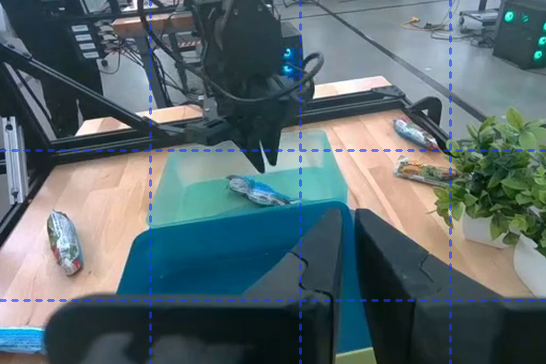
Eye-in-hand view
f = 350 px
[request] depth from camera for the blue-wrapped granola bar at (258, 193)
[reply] Roughly 51.6 centimeters.
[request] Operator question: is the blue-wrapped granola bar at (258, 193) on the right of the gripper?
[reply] No.
